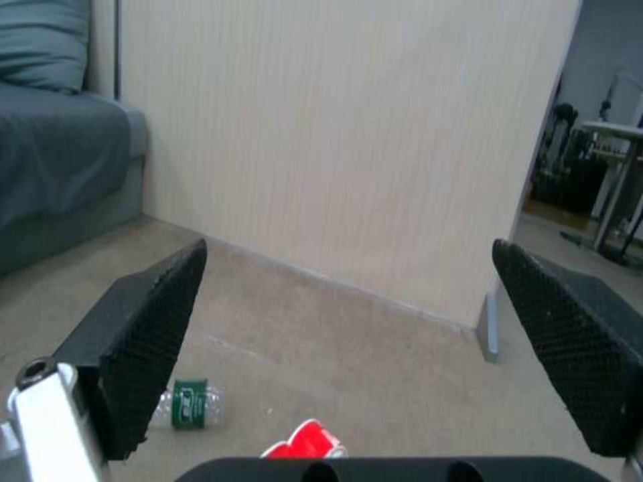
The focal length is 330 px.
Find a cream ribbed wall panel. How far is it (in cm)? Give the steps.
Pixel: (335, 147)
Edge pixels: (150, 163), (530, 163)
Apparent size = 530 - 150 = 380 px
Real size: about 125.9 cm
Distance = focal length * real size / apparent size = 330 * 125.9 / 380 = 109.3 cm
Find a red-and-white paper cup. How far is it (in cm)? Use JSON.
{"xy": [309, 441], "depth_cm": 53.7}
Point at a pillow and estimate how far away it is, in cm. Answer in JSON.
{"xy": [43, 40], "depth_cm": 94.4}
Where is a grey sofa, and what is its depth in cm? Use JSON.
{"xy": [60, 168], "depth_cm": 81.1}
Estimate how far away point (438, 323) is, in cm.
109.9
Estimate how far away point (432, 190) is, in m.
1.032
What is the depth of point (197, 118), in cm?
111.4
